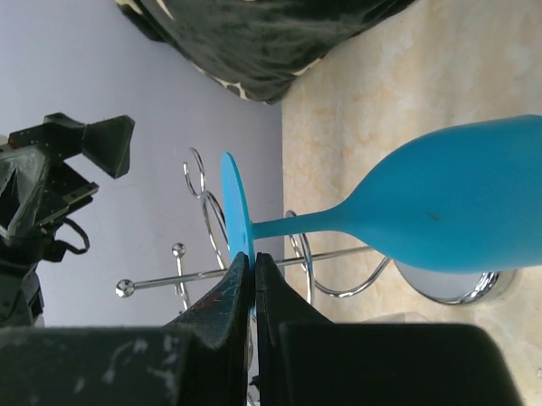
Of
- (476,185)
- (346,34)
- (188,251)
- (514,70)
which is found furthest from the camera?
(188,251)

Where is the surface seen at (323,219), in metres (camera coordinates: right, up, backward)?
(0.025, -0.008, -0.168)

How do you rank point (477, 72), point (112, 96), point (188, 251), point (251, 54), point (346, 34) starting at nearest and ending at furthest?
point (477, 72) < point (346, 34) < point (251, 54) < point (112, 96) < point (188, 251)

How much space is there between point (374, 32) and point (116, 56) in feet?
1.460

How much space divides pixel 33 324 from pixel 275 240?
0.506m

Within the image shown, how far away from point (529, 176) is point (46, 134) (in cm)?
41.2

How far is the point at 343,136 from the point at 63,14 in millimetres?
500

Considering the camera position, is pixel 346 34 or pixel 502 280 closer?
pixel 502 280

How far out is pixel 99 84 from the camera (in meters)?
0.620

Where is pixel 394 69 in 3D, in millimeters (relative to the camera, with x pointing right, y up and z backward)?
(138, 151, -401)

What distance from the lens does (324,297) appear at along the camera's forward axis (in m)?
0.620

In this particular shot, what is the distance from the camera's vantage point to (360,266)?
506 millimetres

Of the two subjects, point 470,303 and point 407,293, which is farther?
point 407,293

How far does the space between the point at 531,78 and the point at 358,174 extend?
0.237m

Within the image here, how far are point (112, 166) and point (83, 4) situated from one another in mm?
399

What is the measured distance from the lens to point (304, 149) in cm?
62.6

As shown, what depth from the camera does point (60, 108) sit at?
1.983 ft

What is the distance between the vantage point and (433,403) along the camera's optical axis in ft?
0.097

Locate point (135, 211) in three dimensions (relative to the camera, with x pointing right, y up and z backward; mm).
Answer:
(-266, -16, -690)

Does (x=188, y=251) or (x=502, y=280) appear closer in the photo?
(x=502, y=280)

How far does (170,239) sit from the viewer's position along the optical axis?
729mm

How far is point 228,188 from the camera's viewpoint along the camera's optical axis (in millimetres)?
167

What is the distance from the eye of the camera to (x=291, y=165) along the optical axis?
681 millimetres
